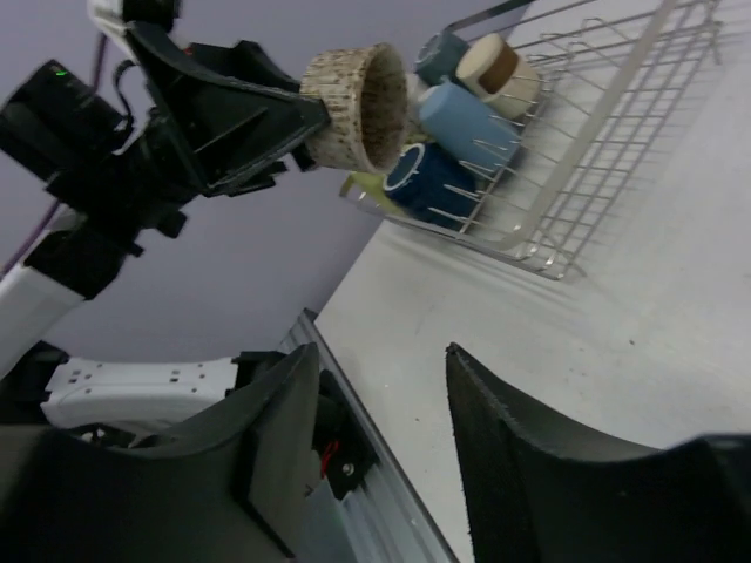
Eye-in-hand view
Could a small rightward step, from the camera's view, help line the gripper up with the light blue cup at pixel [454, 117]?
yes

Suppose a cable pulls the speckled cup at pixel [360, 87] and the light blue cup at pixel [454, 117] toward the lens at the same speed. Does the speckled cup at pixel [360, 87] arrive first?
yes

